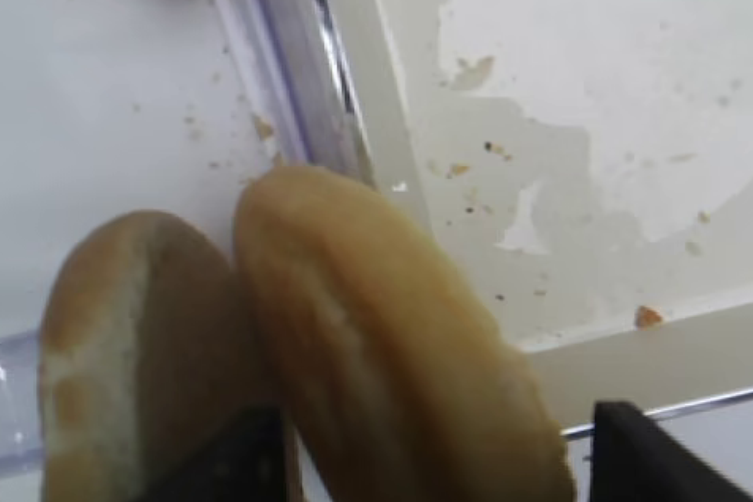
Operator: Robot, how far are your fingertips from the tray at <749, 327>?
A: 18.0 cm
B: 10.2 cm
Robot: B
